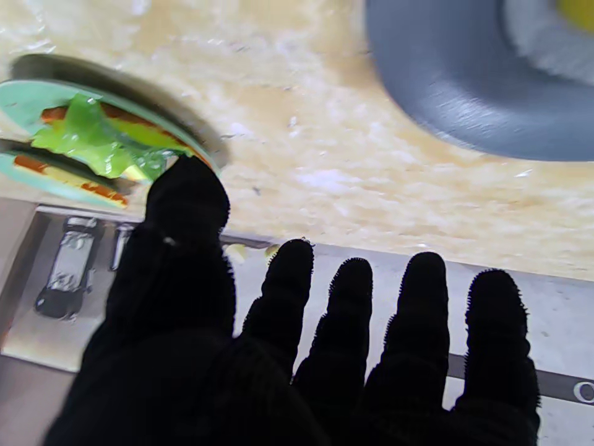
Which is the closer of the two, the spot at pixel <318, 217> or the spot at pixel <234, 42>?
spot at pixel <234, 42>
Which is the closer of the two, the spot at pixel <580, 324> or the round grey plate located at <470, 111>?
round grey plate located at <470, 111>
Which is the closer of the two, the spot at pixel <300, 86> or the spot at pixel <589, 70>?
spot at pixel <589, 70>
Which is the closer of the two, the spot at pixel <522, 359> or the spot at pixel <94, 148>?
spot at pixel <522, 359>
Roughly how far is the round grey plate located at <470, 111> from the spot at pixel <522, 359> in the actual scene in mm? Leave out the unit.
120
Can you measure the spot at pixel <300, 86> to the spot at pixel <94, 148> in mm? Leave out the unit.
183
